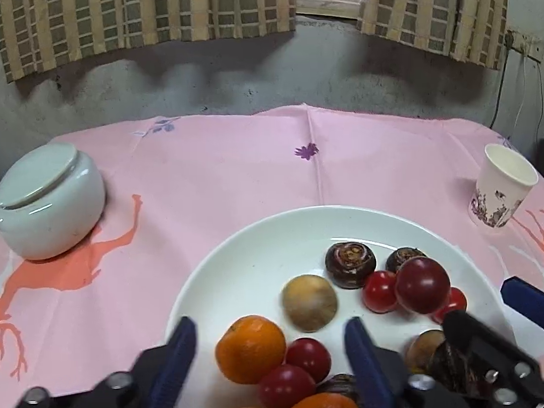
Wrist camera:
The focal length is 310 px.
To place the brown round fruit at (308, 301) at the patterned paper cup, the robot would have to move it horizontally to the right in the image.
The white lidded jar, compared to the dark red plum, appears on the left side in the image.
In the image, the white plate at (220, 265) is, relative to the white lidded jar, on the right.
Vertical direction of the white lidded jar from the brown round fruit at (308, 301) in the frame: up
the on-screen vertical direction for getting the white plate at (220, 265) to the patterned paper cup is up
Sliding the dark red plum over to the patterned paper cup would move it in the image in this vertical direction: up.
